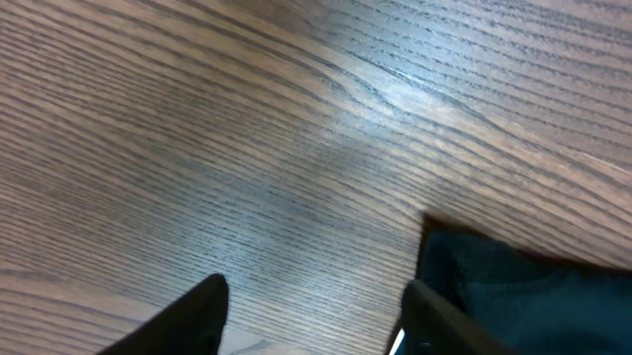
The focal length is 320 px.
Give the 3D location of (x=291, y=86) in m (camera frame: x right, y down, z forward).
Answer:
(-0.012, -0.042, 0.145)

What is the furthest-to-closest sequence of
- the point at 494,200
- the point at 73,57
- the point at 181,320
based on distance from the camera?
the point at 494,200 → the point at 73,57 → the point at 181,320

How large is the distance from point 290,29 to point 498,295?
17.0cm

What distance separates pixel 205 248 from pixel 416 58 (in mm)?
140

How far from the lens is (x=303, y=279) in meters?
0.176

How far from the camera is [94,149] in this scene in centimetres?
15.3

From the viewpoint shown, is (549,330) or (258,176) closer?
(258,176)

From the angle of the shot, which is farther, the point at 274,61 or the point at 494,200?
the point at 494,200

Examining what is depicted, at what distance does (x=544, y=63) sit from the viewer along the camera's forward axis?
0.143 meters

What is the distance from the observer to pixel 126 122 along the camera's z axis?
0.489ft

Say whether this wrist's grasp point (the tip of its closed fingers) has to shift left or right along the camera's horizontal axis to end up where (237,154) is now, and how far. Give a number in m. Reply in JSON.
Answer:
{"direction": "left", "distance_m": 0.038}

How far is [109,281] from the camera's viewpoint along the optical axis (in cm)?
17.6

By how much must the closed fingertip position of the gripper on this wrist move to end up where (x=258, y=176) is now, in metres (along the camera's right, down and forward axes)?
(-0.028, -0.035, 0.063)

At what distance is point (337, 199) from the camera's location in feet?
0.532

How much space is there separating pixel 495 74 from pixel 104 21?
0.173 metres

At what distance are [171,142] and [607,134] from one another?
21.0 centimetres

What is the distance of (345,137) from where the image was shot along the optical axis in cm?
15.3

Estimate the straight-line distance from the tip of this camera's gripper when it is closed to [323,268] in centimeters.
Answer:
8.0

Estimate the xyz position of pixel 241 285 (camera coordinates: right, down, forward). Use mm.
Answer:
(-42, 59, 177)

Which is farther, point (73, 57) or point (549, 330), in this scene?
point (549, 330)

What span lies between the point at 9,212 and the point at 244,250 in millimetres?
121

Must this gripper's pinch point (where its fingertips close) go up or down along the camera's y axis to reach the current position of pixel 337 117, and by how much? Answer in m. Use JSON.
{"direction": "up", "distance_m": 0.062}

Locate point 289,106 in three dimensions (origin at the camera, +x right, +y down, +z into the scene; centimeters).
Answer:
(-1.3, -3.3, 14.8)

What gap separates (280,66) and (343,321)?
143 mm

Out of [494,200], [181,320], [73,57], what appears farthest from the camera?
[494,200]

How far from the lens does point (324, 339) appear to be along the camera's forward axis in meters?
0.189

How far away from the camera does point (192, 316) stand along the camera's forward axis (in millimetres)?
70
